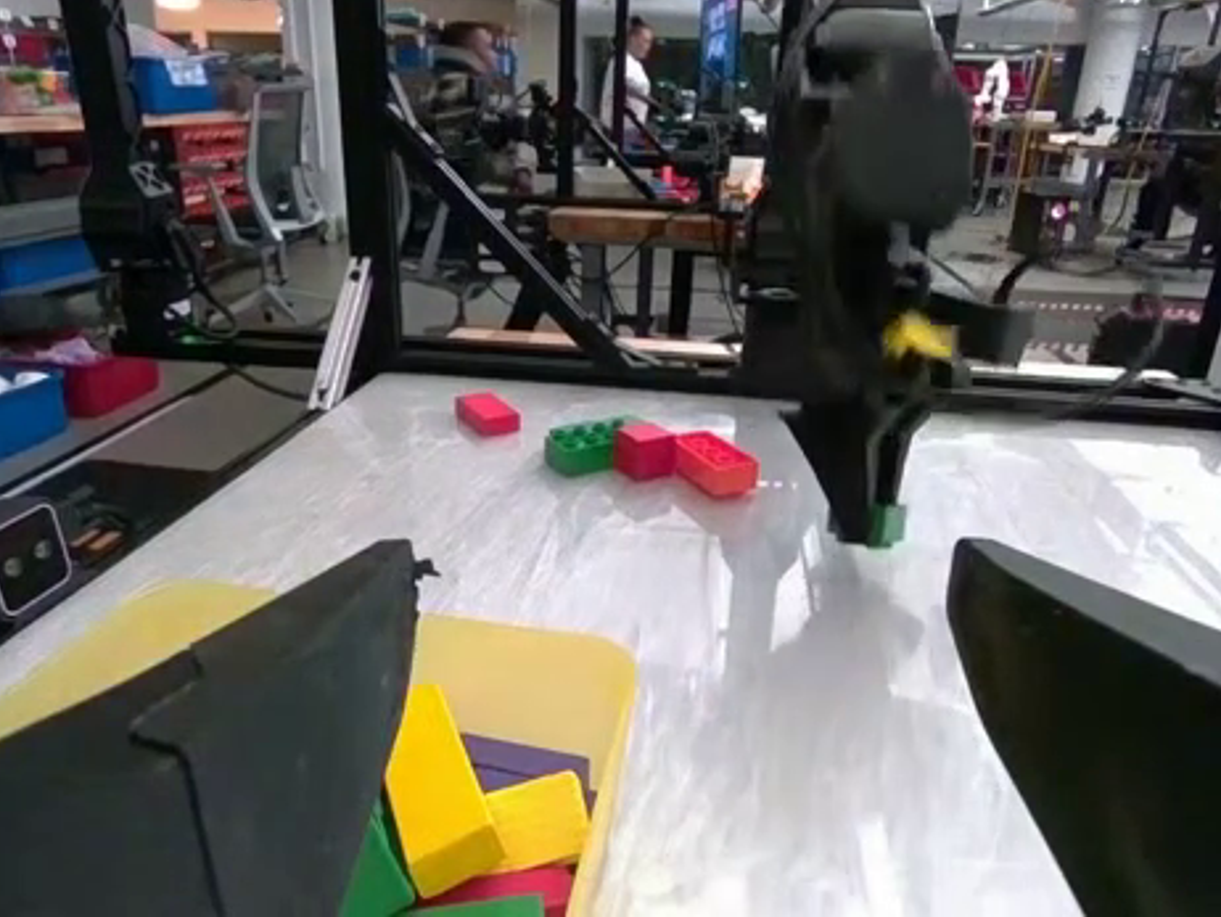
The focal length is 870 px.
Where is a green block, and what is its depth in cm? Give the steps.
Location: (577, 442)
Opposite edges: (544, 454), (615, 444)
Apparent size = √((615 - 544)² + (454 - 444)²) = 72 px
Physical size ≈ 5.0 cm
Distance from the camera = focal length · physical size / apparent size = 870 · 5.0 / 72 = 60.4 cm
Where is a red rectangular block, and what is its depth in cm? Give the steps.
Location: (717, 466)
Opposite edges: (677, 445), (751, 487)
Apparent size = √((751 - 677)² + (487 - 445)²) = 85 px
Physical size ≈ 5.8 cm
Distance from the camera = focal length · physical size / apparent size = 870 · 5.8 / 85 = 59.4 cm
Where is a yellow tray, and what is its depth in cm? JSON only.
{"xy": [535, 683], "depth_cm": 29.9}
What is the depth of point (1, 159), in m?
3.058
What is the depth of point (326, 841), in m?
0.083
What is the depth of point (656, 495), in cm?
57.4
